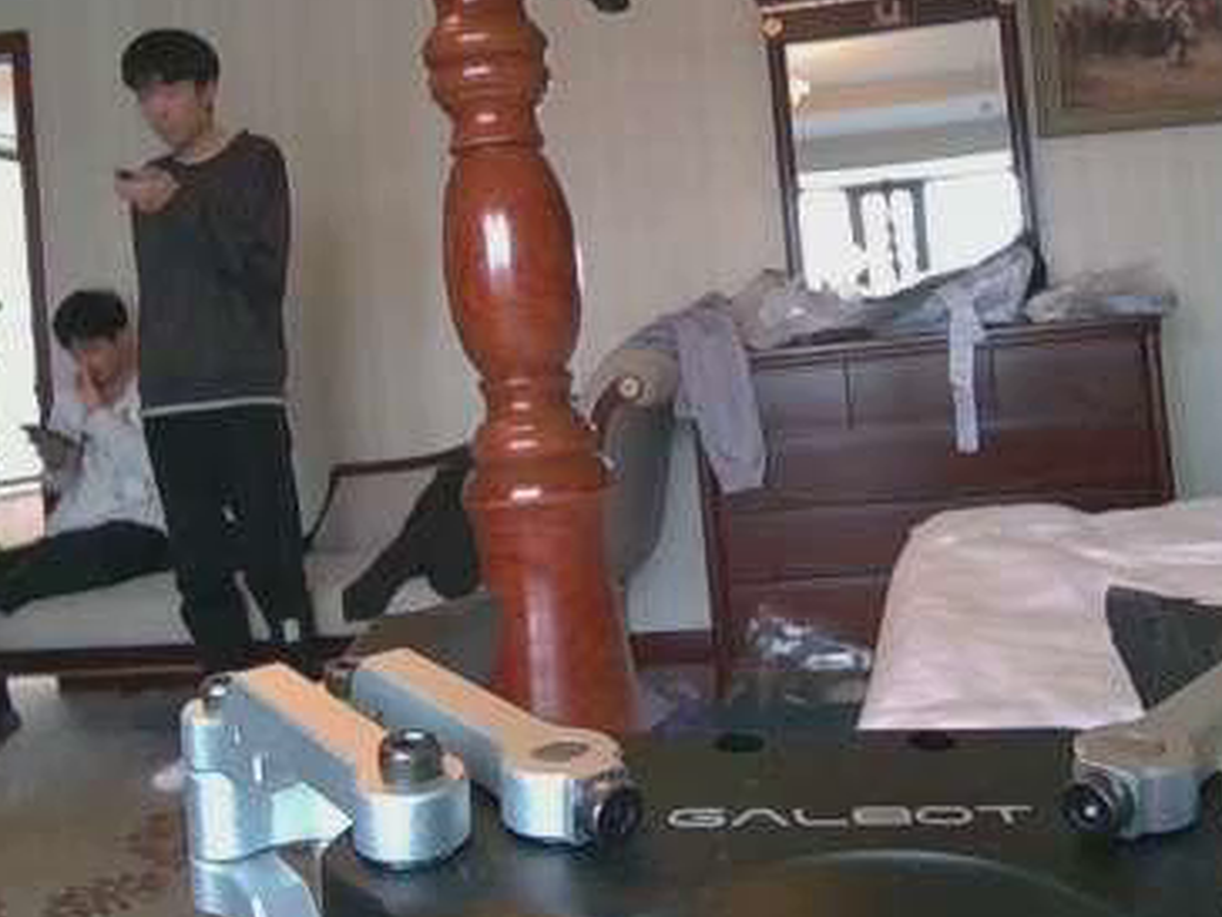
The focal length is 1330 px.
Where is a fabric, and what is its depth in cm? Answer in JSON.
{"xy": [213, 253], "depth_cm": 303.1}
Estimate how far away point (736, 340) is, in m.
3.351
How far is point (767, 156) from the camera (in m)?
3.836
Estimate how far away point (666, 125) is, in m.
3.885
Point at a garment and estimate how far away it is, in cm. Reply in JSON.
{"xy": [219, 461], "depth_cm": 302.2}
